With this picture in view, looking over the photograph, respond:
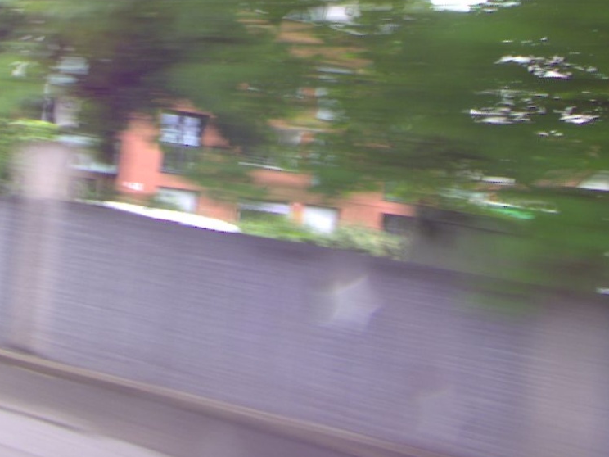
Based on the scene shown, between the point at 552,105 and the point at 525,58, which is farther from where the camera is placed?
the point at 552,105

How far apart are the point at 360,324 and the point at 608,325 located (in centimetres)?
140

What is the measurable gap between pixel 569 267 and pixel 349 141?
142 cm

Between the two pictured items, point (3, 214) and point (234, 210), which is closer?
point (234, 210)

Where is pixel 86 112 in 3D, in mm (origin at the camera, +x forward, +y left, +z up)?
(9632, 2690, 1377)

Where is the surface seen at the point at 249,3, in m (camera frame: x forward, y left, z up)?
(3.52, 0.25, 0.94)

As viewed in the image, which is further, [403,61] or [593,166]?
[403,61]

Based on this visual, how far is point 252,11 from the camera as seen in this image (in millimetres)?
3461

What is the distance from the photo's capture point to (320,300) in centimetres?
547

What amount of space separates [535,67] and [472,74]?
68cm

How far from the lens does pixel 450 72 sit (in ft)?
16.4

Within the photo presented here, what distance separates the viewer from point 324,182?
17.0ft

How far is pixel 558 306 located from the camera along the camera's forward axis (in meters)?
5.18

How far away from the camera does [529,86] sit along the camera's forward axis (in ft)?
15.2

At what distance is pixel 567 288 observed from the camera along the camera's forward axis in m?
5.00

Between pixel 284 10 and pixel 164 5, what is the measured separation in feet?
7.04

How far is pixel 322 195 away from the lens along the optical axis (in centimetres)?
515

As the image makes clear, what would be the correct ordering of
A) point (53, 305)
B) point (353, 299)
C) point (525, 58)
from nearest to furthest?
point (525, 58), point (353, 299), point (53, 305)

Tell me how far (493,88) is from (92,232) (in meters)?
3.06

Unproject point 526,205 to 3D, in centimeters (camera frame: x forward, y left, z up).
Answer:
(468, -117, 13)

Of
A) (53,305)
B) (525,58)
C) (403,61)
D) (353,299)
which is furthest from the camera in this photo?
(53,305)

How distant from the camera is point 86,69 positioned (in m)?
9.19

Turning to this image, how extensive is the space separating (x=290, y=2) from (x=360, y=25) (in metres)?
2.30
